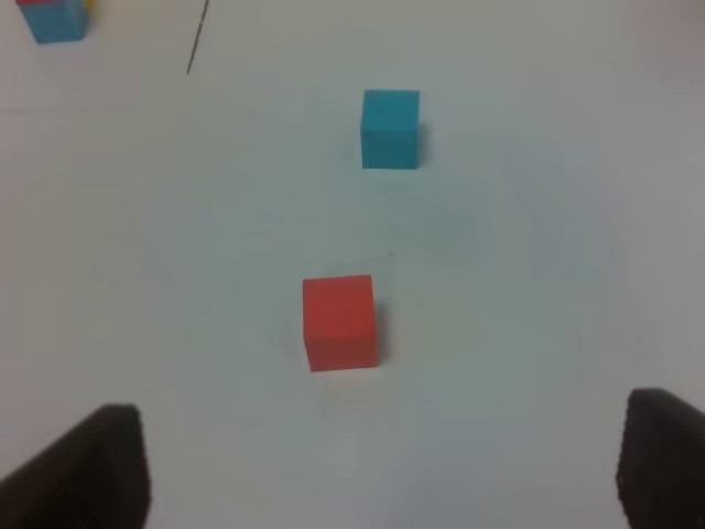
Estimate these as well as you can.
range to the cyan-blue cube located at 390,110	0.47 meters.
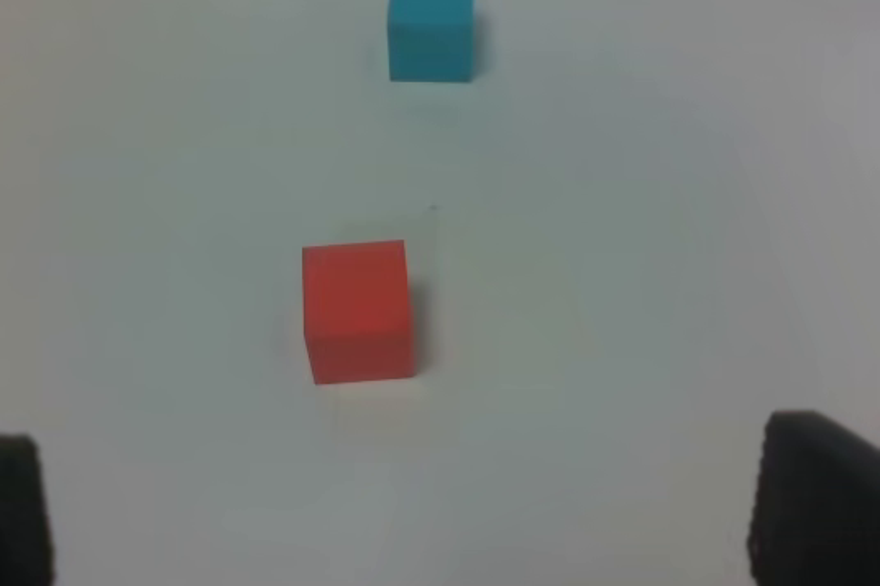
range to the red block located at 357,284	0.37 meters.
